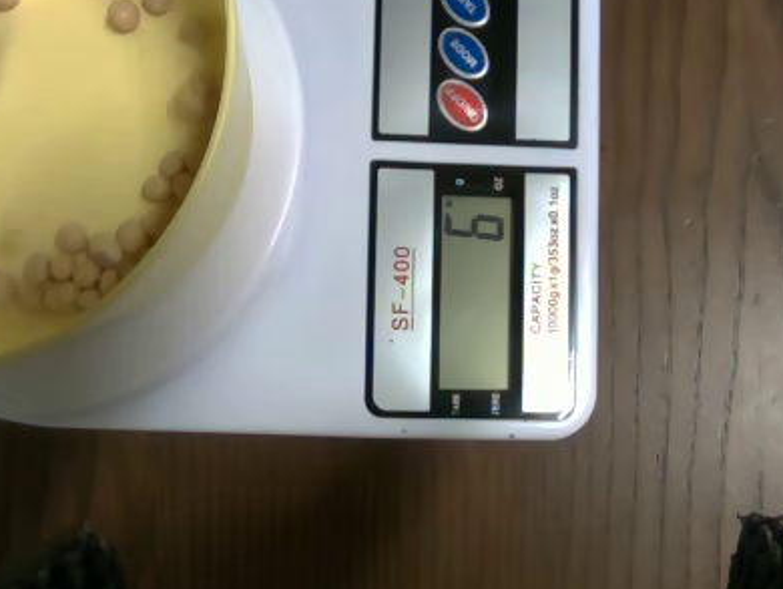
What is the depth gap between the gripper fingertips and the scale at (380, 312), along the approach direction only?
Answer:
The scale at (380, 312): 3.5 in.
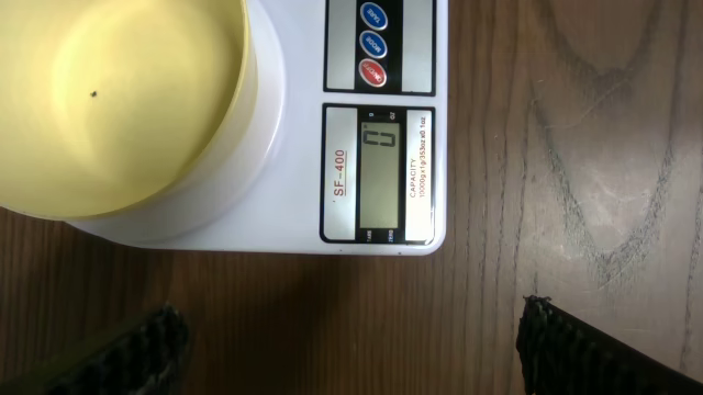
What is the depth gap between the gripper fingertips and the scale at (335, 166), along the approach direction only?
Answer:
The scale at (335, 166): 3.7 in.
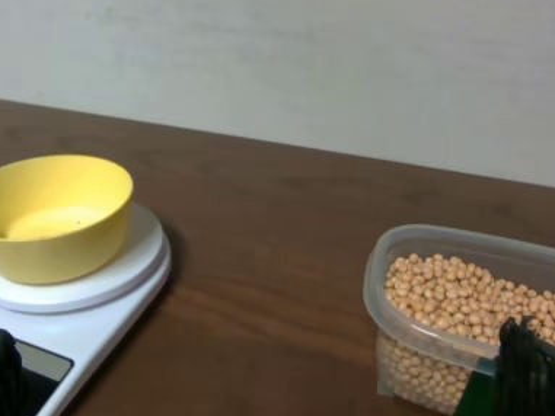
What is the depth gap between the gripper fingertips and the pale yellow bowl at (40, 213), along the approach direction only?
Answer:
The pale yellow bowl at (40, 213): 10.3 in.
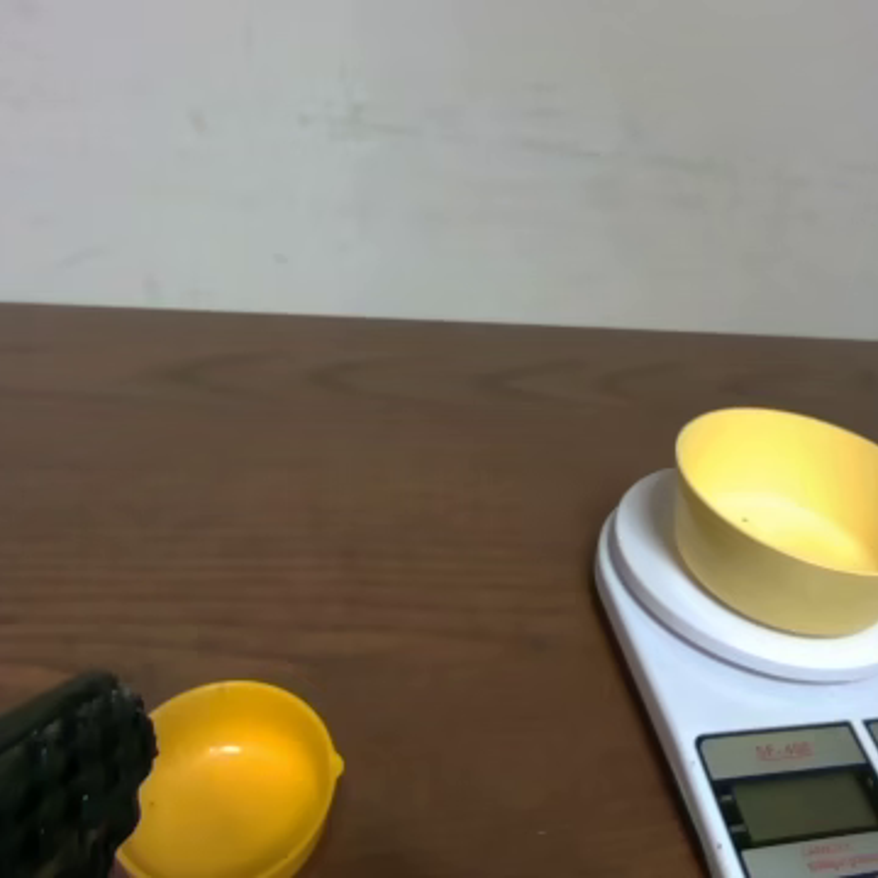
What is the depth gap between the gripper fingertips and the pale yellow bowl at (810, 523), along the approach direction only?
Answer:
The pale yellow bowl at (810, 523): 9.9 in.
